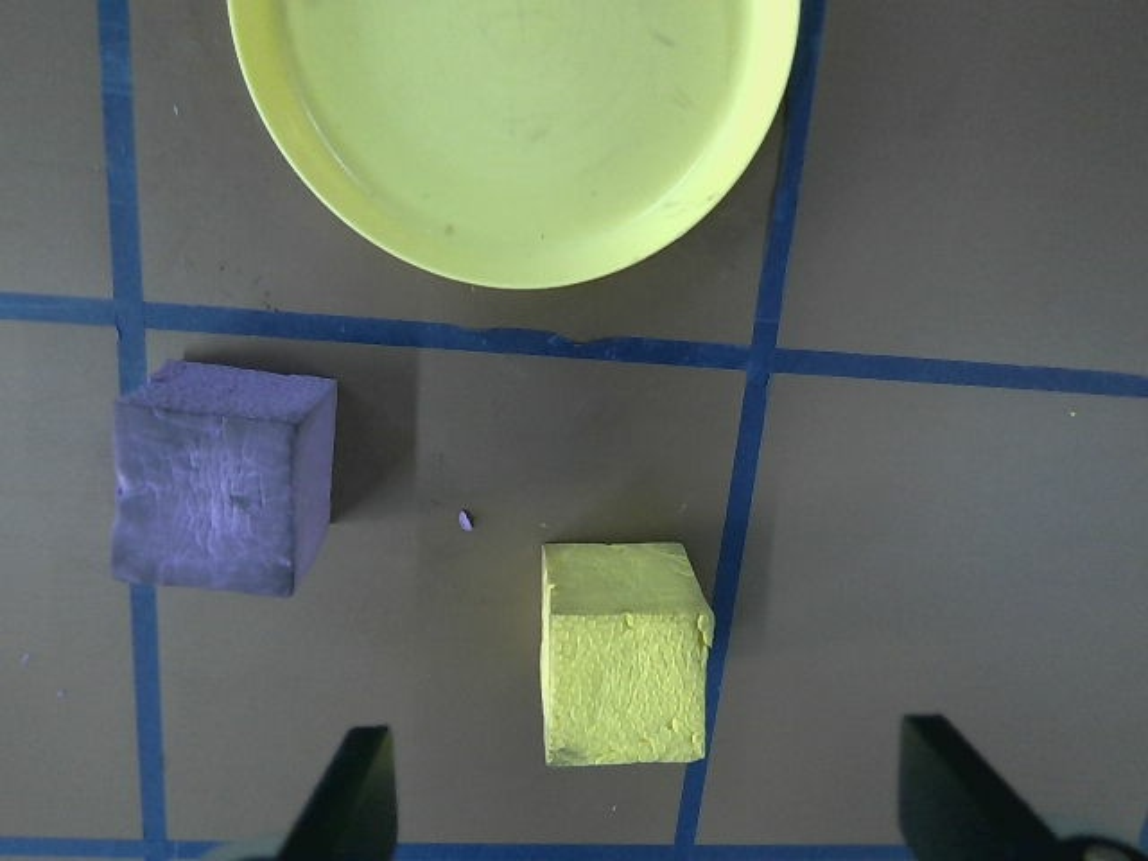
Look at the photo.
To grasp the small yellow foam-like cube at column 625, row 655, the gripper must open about 2 inches.
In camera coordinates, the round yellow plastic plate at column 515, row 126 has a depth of 12 inches.
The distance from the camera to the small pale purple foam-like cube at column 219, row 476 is 10 inches.
